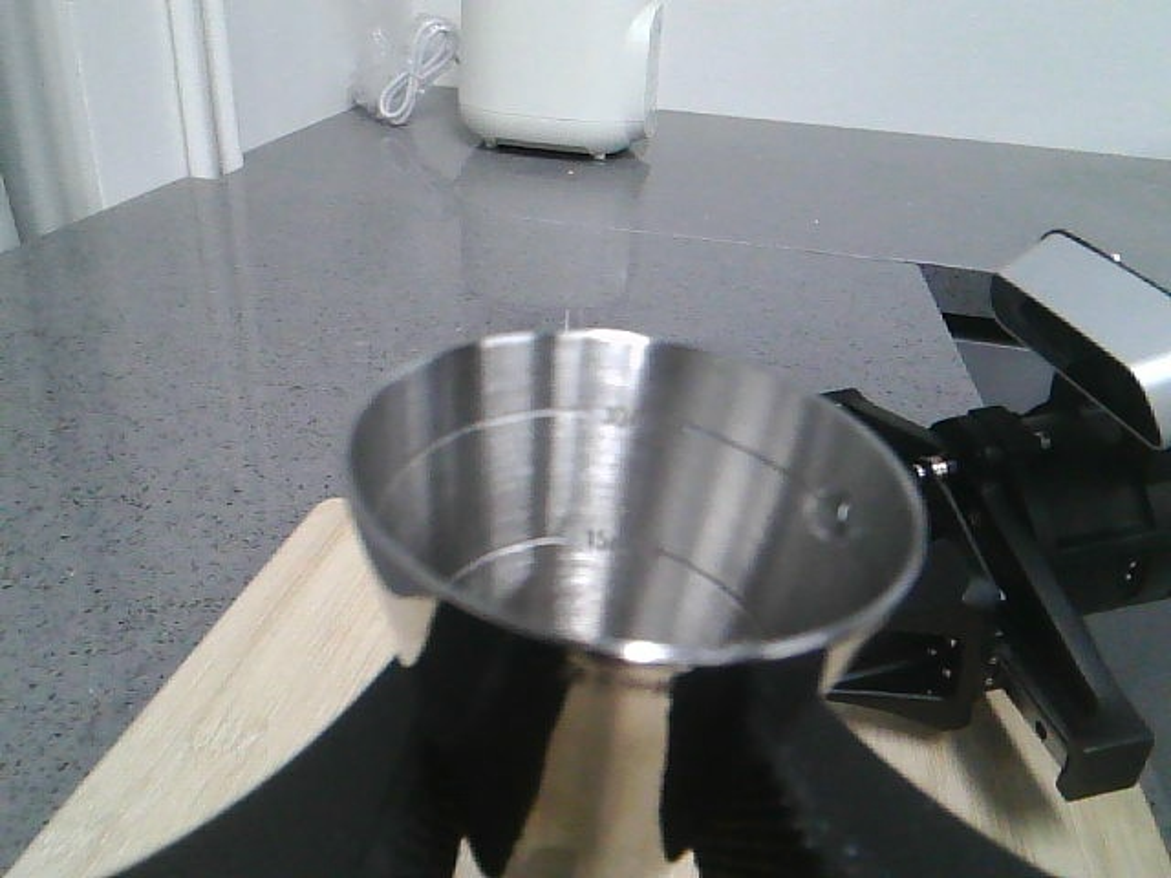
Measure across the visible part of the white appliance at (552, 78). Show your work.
True span ≈ 20.6 cm
Edge pixels: (460, 78), (655, 78)
Span in pixels = 655 − 460 = 195 px
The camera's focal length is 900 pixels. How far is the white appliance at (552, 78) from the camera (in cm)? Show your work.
Depth = focal length × true span / span in pixels = 900 × 20.6 / 195 = 95.1 cm
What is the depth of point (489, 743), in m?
0.069
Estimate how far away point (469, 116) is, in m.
0.963
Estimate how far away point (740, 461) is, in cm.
10.5
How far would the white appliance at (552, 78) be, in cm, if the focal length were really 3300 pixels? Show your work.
Depth = focal length × true span / span in pixels = 3300 × 20.6 / 195 = 348.6 cm
